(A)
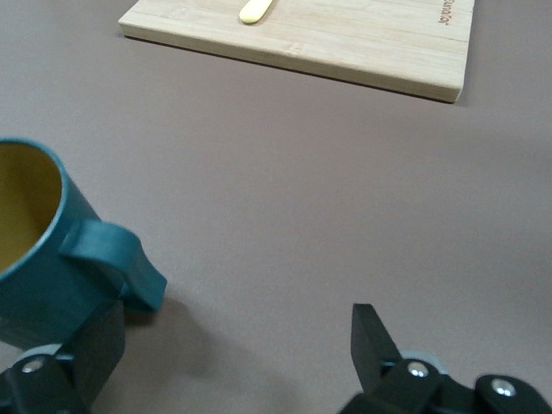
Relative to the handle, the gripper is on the right.
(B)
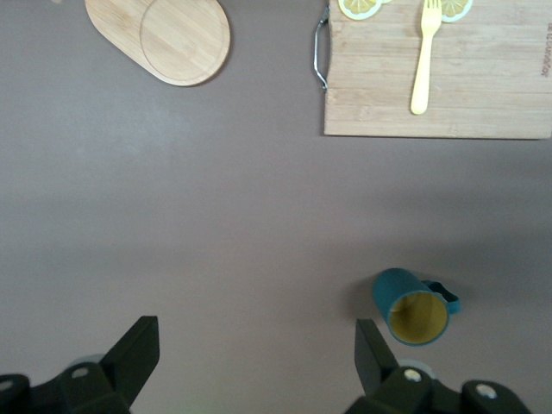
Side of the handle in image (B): right.
